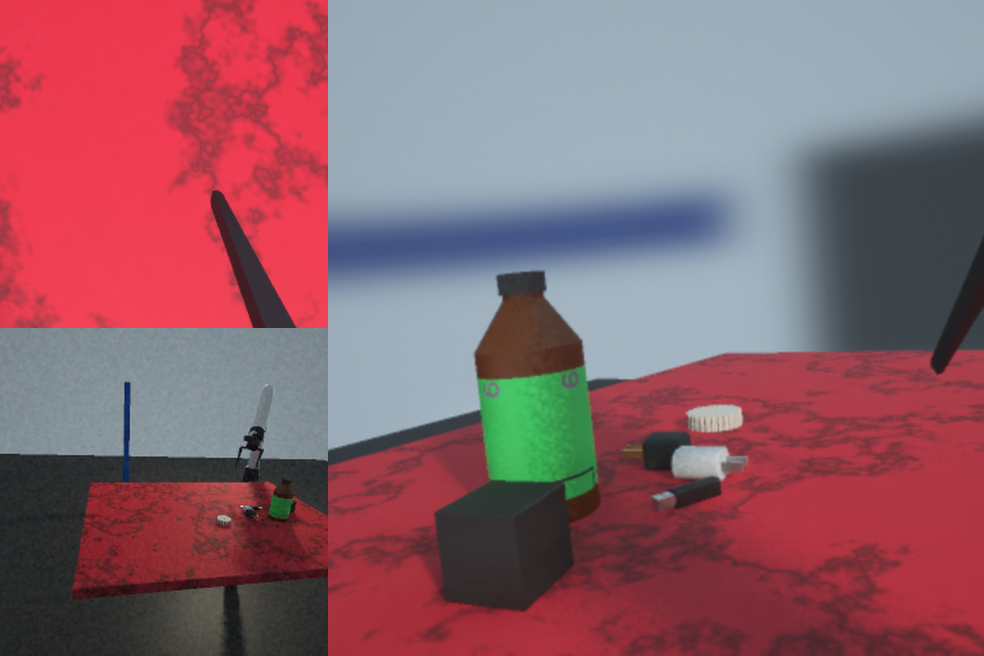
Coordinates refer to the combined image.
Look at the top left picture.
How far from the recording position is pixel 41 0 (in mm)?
230

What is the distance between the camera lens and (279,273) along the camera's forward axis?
241 mm

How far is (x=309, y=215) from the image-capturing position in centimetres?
24.6

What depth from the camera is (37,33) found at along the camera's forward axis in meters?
0.229

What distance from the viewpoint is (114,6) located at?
237mm

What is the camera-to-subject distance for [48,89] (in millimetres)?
228

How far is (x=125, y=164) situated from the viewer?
232 millimetres

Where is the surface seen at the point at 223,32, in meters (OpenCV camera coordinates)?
(0.029, -0.068, 0.246)

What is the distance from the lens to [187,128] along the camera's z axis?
9.40 inches

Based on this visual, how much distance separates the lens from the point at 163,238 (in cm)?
23.2
